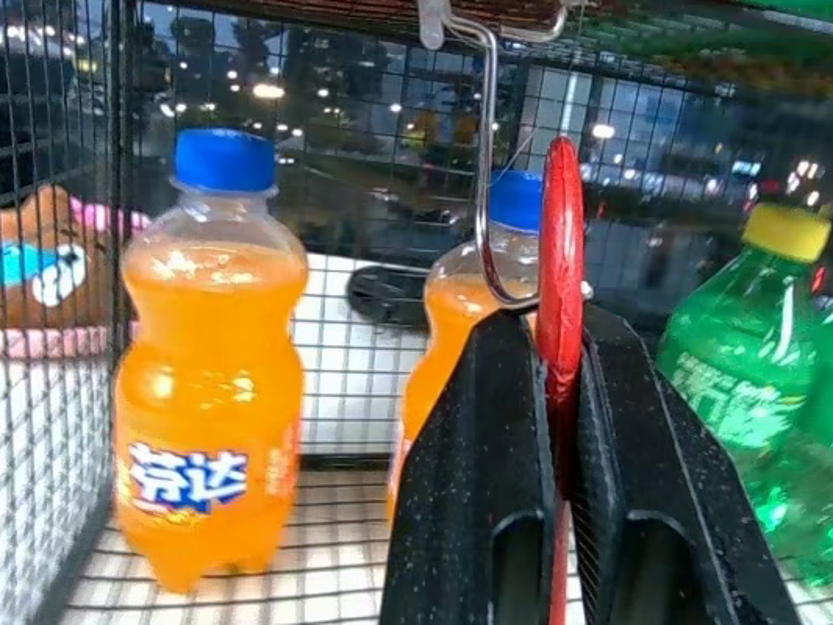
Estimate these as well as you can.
Question: What width must the gripper clear to close on the bottle near column 214, row 275? (in centimeters)
Answer: About 5.9 cm.

